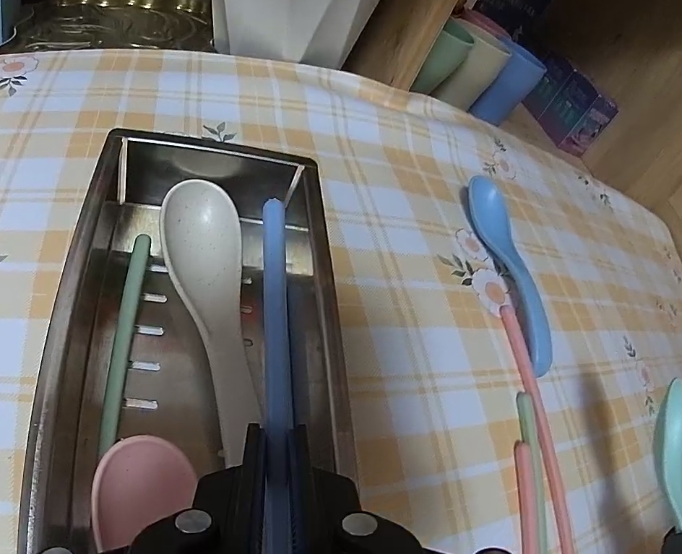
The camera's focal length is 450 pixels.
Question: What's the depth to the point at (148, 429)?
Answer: around 143 millimetres

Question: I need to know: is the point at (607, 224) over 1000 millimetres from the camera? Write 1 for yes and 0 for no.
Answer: 0

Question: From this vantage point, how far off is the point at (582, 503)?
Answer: around 204 millimetres

